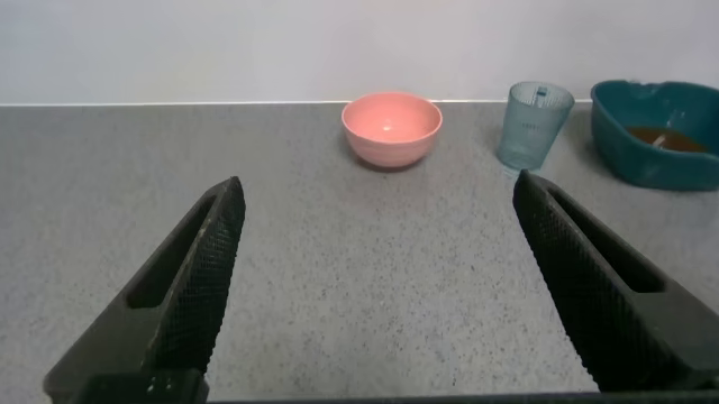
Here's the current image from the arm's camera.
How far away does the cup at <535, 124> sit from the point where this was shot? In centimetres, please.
49.9 cm
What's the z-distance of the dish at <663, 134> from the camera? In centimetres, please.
59.5 cm
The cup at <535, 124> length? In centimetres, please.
13.2 cm
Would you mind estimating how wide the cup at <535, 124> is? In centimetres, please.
7.3 cm
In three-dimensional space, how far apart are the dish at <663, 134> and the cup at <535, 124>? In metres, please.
0.279 m
